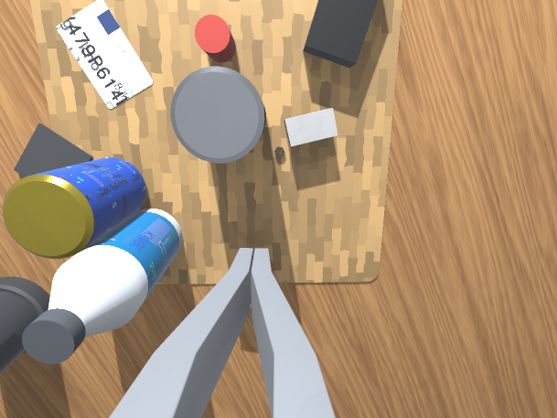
**Question:** Range to the can seen at x=218, y=114 in centimeters?
**Answer:** about 24.0cm

**Question:** What distance separates the surface at x=77, y=43 from the camera in centimeters?
**Answer:** about 33.6cm

**Question:** Find the depth of the bottle seen at x=103, y=284. Answer in centimeters.
**Answer:** about 23.9cm

**Question:** Find the real distance, not the image one, between the bottle seen at x=103, y=284 and the tile seen at x=48, y=153. Answer in centimeters.
**Answer:** about 20.0cm

**Question:** How far is the can seen at x=218, y=114 located from the card seen at x=104, y=54 in centimeters?
**Answer:** about 18.3cm

**Question:** distance the block seen at x=311, y=127 and the cylinder seen at x=215, y=37
Answer in centimeters.
**Answer:** about 11.6cm

